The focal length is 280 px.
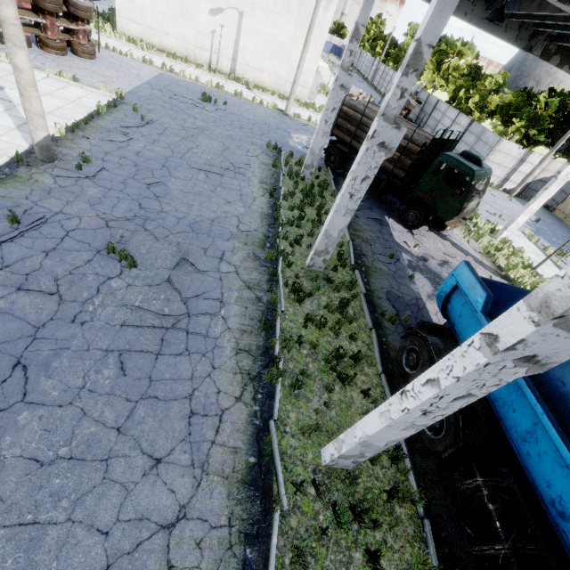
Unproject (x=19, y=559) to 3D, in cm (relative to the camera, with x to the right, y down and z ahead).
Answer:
(-351, 363, 377)

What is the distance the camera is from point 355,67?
71375 millimetres

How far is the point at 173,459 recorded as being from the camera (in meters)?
5.03

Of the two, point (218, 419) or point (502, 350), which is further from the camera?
point (218, 419)

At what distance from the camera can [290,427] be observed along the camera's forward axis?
6035 millimetres

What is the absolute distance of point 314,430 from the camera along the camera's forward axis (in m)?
6.04

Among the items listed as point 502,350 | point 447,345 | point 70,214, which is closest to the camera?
point 502,350

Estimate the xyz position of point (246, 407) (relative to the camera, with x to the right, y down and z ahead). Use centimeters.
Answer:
(-82, 259, 603)

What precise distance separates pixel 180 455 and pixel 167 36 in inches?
1213

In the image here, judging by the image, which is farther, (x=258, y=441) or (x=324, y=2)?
(x=324, y=2)

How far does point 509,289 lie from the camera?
23.3 ft

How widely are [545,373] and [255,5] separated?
29643mm

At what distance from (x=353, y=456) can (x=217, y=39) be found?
3056 centimetres

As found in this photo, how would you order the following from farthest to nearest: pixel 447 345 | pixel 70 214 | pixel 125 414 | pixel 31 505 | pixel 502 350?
pixel 70 214 > pixel 447 345 > pixel 125 414 > pixel 31 505 > pixel 502 350

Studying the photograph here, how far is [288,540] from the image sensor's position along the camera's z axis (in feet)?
15.6

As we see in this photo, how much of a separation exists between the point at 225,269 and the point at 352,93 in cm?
4374

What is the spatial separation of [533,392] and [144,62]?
2771cm

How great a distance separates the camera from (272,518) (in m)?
4.88

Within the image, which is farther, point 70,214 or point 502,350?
point 70,214

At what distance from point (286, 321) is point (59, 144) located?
35.0 feet

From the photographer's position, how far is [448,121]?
32219mm

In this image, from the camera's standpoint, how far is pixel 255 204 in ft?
38.8

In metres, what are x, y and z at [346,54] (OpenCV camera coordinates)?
(2.46, -9.16, 11.34)
